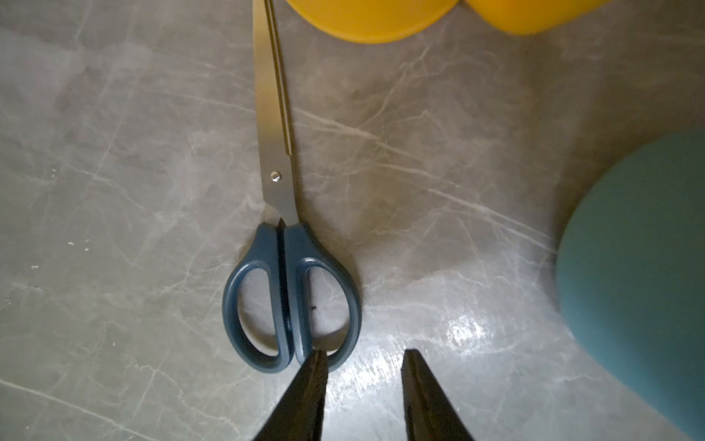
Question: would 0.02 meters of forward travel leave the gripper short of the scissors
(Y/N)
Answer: Y

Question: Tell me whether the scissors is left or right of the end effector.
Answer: Hmm, left.

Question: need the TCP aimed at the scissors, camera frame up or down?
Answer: Up in the wrist-cam view.

